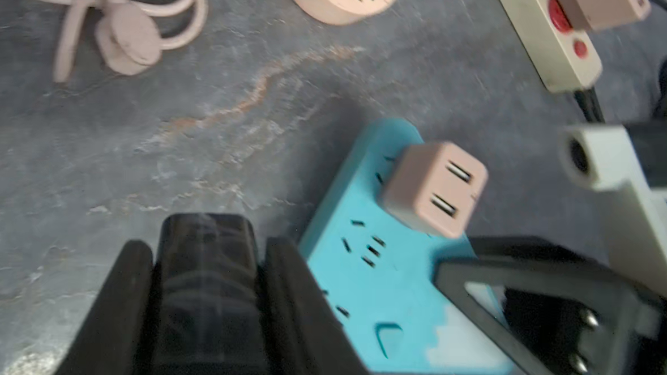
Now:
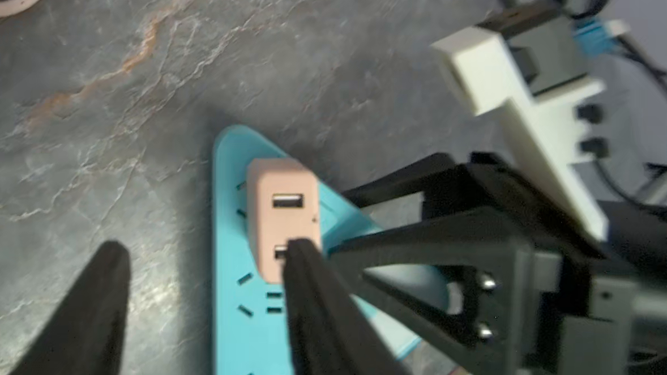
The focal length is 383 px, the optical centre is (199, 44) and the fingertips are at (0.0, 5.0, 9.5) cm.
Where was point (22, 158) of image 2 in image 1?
[155, 162]
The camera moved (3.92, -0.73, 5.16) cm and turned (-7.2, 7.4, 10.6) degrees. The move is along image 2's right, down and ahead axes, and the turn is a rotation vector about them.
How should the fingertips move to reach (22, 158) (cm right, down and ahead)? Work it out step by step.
In image 1: (155, 162)
Lens distortion: small
With the camera's turn undone = (155, 162) rotated by (7.2, -7.4, -10.6) degrees = (124, 123)
Shift in x = 124 - 22 = 102 px
Pixels from centre = 124 - 199 = -75 px
Depth = (focal length * move right - pixels from centre * move ahead) / shift = (383 * 3.92 - (-75) * 5.16) / 102 = (1501.36 - (-387)) / 102 = 1888.36 / 102 = 18.5 cm
Right of the camera ~ -8.5 cm
Down from the camera ~ 5.2 cm
Offset = (right, down, depth) - fingertips = (-8.5, 5.2, 18.5) - (0.0, 5.0, 9.5) = (-8.5, 0.2, 9.0) cm
Between the fingers? no
